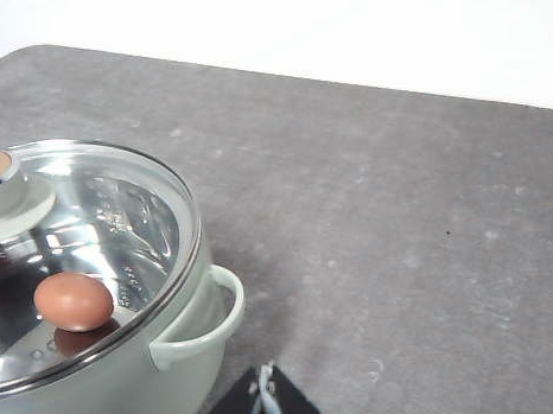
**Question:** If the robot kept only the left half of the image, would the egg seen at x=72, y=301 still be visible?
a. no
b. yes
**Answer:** b.

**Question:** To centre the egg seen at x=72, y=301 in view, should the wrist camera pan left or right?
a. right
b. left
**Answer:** b.

